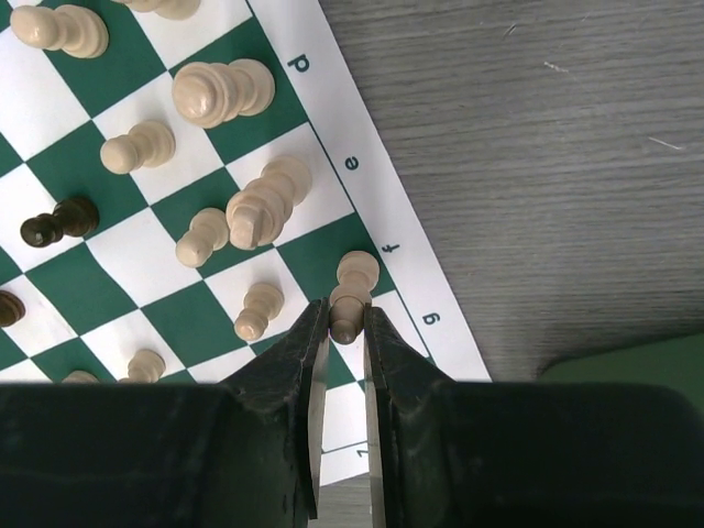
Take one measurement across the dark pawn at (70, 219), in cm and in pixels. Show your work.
Physical size ≈ 2.7 cm
Endpoints: (26, 241), (95, 207)
Size in the image = √((95 − 26)² + (241 − 207)²) = 77 px
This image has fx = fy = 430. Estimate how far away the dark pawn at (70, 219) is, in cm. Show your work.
Distance = focal length × physical size / size in the image = 430 × 2.7 / 77 = 15.1 cm
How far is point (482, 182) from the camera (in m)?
0.157
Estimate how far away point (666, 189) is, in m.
0.152
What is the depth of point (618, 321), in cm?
17.6
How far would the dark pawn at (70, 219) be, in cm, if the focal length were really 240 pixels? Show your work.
Distance = focal length × physical size / size in the image = 240 × 2.7 / 77 = 8.4 cm
